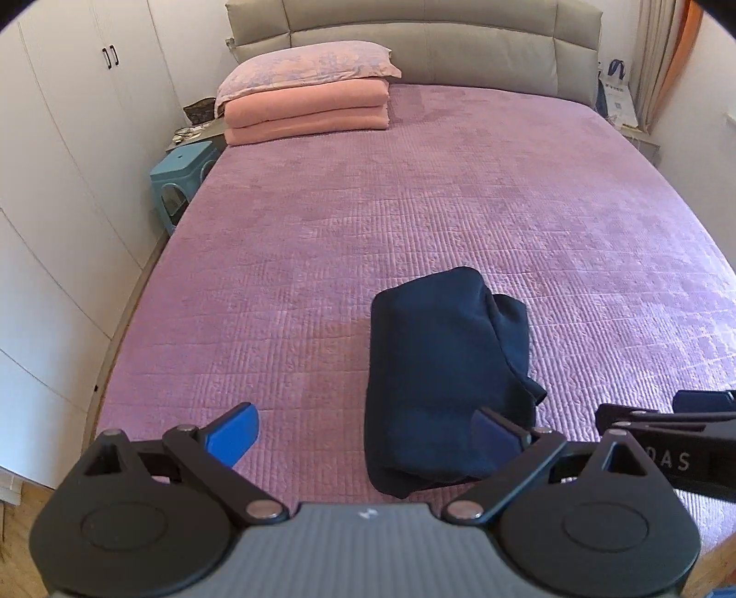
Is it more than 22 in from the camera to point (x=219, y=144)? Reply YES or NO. YES.
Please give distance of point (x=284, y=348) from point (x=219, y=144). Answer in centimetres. 135 cm.
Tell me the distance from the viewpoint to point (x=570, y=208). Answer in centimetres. 73 cm.
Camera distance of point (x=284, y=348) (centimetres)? 56 cm.
